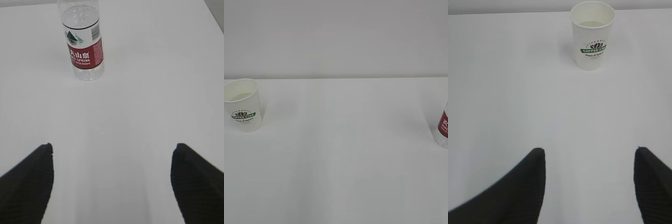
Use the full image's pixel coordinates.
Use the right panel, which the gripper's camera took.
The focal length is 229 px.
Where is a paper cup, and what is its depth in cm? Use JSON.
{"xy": [592, 36], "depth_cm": 42.7}
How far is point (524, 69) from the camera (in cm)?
49.3
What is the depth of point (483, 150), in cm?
37.5
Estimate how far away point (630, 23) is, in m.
0.625
